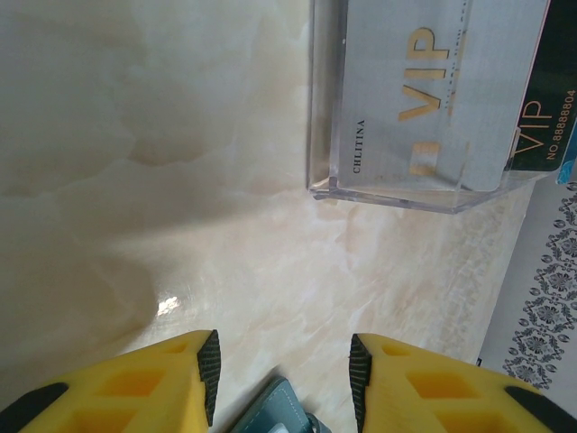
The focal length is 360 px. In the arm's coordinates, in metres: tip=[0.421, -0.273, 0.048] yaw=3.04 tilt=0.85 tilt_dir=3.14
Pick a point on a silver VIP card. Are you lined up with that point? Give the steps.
Silver VIP card: pixel (435, 71)
Going straight down, the gripper lands at: (215, 304)
Offset right in the picture ≈ 0.061 m
Offset up in the picture ≈ 0.069 m
Picture right, in the arm's axes = (cos(yaw), sin(yaw)) = (cos(3.04), sin(3.04)) = (-0.995, 0.101)
Picture up, in the arm's axes = (-sin(yaw), cos(yaw)) = (-0.101, -0.995)
Move = offset right × picture right + offset up × picture up = 0.061 × (-0.995, 0.101) + 0.069 × (-0.101, -0.995) = (-0.068, -0.062) m
Goal = tip + move = (0.421, -0.273) + (-0.068, -0.062) = (0.353, -0.335) m
Length of the move = √((-0.068)² + (-0.062)²) = 0.092 m
Lined up (within 0.02 m)? 0.092 ≥ 0.02, so no
